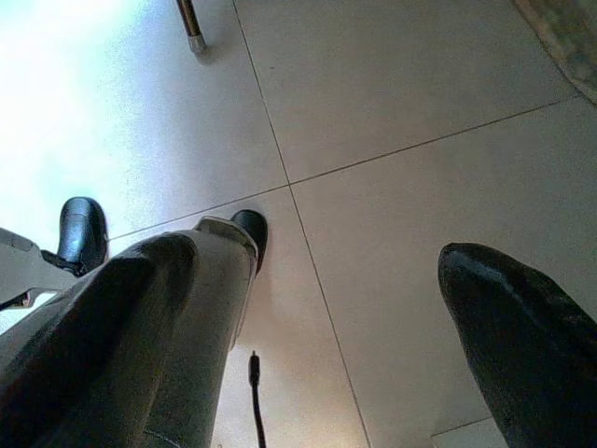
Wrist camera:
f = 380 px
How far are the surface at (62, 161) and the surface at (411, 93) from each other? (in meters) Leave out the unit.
0.592
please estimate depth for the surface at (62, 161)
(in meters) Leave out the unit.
0.628
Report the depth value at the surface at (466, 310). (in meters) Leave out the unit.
0.090
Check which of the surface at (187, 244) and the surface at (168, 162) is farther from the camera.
surface at (168, 162)
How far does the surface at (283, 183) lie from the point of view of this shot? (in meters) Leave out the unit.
0.628
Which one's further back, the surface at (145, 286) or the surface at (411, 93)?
surface at (411, 93)
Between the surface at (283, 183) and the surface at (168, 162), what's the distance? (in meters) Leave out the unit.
0.193
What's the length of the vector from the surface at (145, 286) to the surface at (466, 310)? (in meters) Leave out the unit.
0.072
